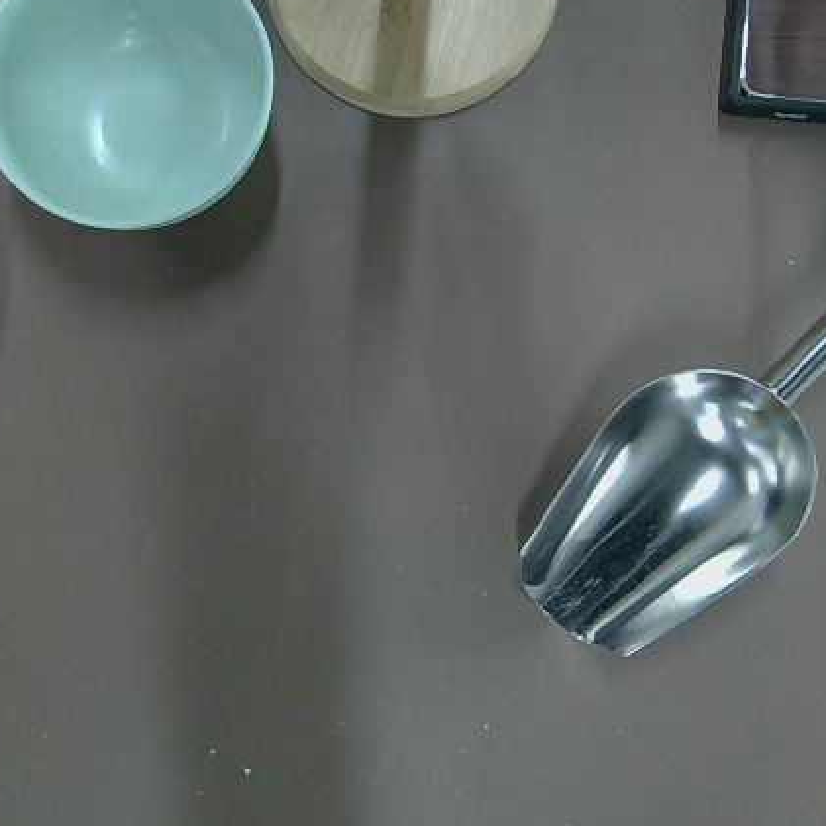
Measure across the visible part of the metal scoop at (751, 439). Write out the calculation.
Physical size ≈ 7.9 cm
Edge pixels: (685, 373), (811, 499)
Size in pixels = √((811 - 685)² + (499 - 373)²) = 178 px
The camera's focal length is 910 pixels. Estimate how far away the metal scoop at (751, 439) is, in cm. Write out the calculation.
Depth = focal length × physical size / size in pixels = 910 × 7.9 / 178 = 40.4 cm
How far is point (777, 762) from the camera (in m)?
0.439
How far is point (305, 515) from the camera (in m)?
0.449
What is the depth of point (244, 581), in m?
0.447
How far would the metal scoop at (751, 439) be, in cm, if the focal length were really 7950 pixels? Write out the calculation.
Depth = focal length × physical size / size in pixels = 7950 × 7.9 / 178 = 352.8 cm
